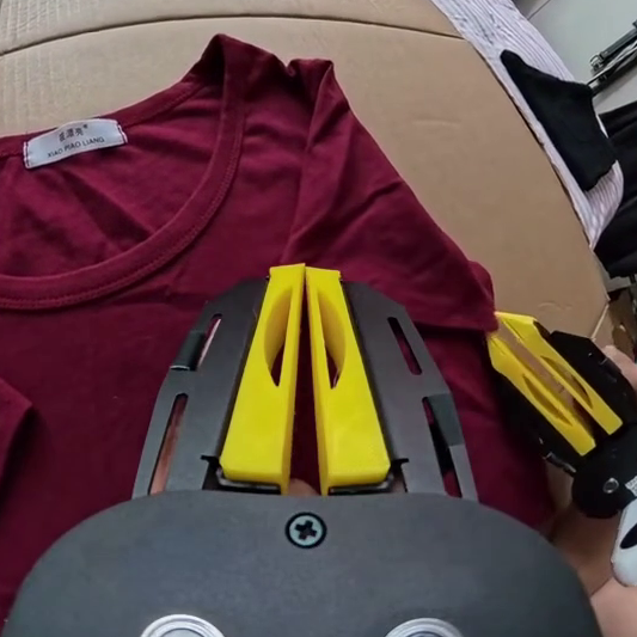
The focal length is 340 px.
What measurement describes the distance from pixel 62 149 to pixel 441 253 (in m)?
0.347

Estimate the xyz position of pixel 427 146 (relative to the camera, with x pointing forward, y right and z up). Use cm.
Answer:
(38.2, 14.3, 21.5)

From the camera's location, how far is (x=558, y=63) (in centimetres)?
85.9

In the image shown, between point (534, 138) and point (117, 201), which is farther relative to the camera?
point (534, 138)

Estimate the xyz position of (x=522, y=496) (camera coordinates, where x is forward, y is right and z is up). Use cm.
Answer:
(33.9, 24.5, -22.0)

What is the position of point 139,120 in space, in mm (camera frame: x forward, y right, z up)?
(227, -152, 165)

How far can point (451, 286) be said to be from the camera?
0.317 meters

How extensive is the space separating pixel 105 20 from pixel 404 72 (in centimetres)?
40.6

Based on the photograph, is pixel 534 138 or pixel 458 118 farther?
pixel 534 138

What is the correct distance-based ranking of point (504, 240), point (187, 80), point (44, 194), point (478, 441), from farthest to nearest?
point (504, 240), point (478, 441), point (187, 80), point (44, 194)

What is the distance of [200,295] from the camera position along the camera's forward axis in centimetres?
23.2

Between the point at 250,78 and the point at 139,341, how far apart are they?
25.9 cm

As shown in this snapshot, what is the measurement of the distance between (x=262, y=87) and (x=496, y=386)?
0.389 m

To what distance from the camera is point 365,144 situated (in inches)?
12.29

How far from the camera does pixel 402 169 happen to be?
13.84 inches

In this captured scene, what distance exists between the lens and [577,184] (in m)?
0.648

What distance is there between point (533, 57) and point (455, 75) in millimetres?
693

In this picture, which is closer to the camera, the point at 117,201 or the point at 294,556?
the point at 294,556

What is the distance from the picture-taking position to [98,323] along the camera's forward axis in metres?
0.198

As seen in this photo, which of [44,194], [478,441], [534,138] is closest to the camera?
[44,194]

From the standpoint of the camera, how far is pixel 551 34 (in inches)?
54.00

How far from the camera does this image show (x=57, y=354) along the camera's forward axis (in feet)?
0.601

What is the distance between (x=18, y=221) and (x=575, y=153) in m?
1.064
